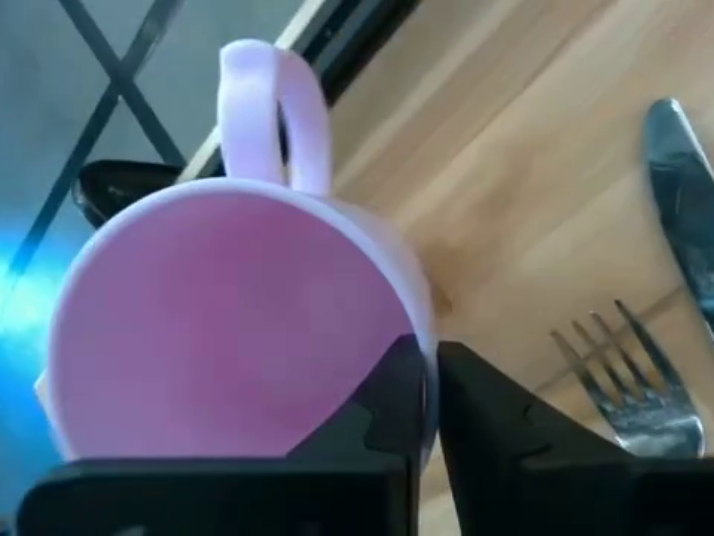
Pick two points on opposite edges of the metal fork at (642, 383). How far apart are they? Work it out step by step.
True size ≈ 2.8 cm
Endpoints: (600, 410), (672, 365)
Apparent size = √((672 - 600)² + (410 - 365)²) = 85 px
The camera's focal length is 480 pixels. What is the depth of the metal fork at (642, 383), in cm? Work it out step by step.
Depth = focal length · true size / apparent size = 480 · 2.8 / 85 = 15.8 cm
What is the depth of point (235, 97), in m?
0.102
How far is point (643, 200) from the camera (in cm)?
15.7
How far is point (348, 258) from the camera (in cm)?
13.5
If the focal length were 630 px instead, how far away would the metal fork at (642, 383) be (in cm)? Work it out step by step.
Depth = focal length · true size / apparent size = 630 · 2.8 / 85 = 20.8 cm
